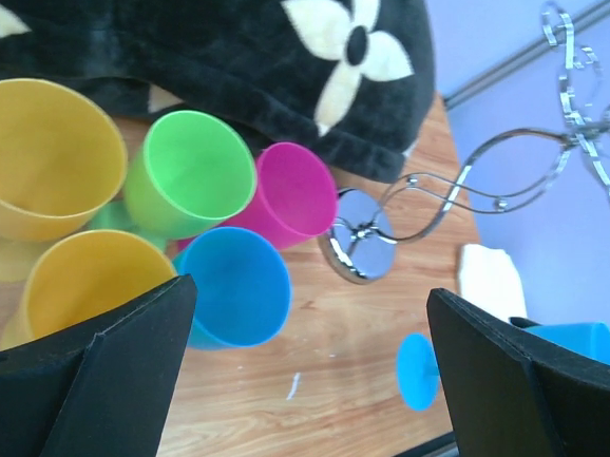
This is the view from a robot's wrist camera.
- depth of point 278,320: 29.1 cm
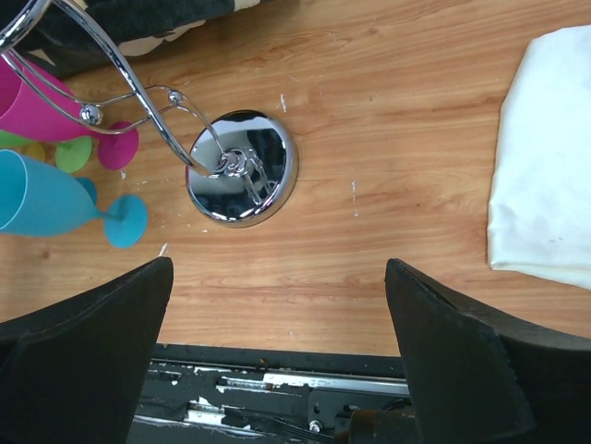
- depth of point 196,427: 40.5 cm
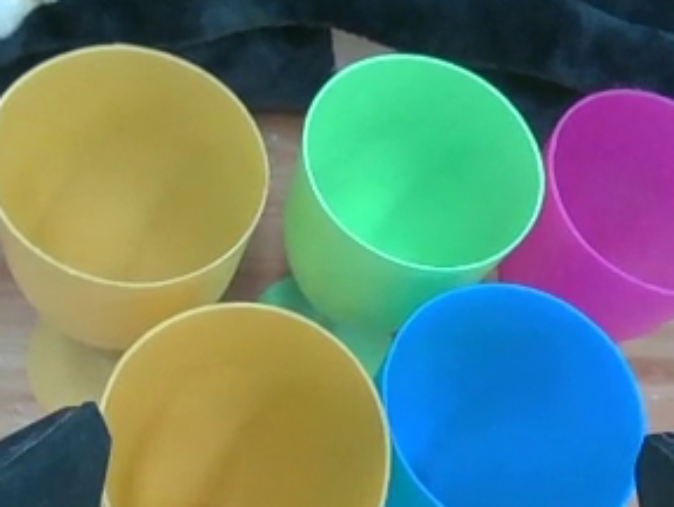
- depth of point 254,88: 44.0 cm
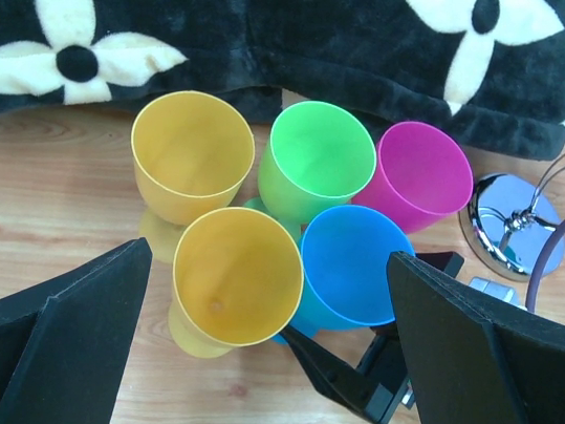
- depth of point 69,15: 29.9 cm
